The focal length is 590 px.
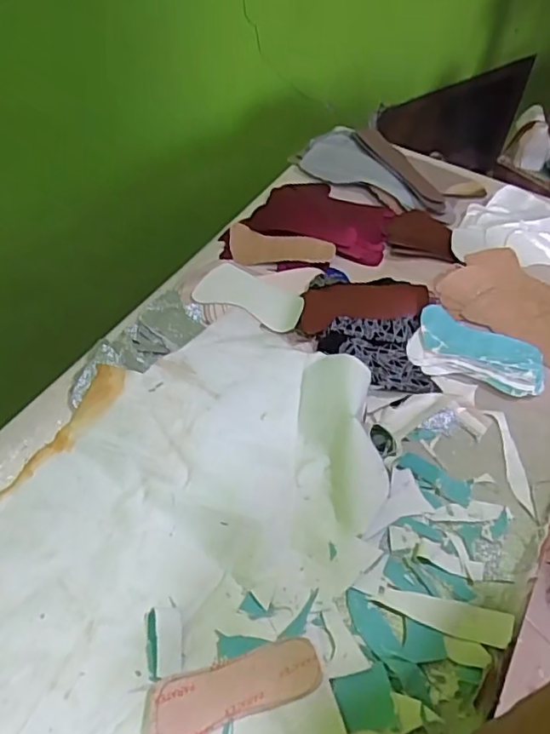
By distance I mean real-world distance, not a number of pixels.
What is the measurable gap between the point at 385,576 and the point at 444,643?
0.269 feet

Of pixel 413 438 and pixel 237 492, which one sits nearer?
pixel 237 492

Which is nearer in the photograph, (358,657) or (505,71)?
(358,657)

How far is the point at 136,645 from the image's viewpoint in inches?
21.90

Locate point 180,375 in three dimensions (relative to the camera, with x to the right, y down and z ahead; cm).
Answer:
(-11.8, 1.1, 73.2)

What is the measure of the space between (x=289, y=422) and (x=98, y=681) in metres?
0.338

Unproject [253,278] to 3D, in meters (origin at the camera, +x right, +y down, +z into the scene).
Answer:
(-0.032, -0.130, 0.856)

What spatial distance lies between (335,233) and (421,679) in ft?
2.095

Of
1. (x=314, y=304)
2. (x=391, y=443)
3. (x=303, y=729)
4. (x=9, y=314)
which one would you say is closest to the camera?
(x=303, y=729)

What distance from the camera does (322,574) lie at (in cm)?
60.7

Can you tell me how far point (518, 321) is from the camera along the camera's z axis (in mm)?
853

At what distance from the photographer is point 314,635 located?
0.575 m

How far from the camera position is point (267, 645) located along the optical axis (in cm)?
55.1

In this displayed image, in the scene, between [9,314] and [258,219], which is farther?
[9,314]

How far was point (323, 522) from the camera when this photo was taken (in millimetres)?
636

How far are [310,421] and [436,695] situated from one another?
31.1 cm

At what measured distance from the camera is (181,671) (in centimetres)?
54.2

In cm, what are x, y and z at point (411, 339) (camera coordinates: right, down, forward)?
(18.7, -3.8, 80.2)

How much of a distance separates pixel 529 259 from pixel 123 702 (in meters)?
0.844

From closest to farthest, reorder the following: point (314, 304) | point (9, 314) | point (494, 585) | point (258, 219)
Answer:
point (494, 585) < point (314, 304) < point (258, 219) < point (9, 314)

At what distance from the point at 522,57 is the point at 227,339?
57.92 inches

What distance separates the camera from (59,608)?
573mm

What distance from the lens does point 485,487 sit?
2.268 feet
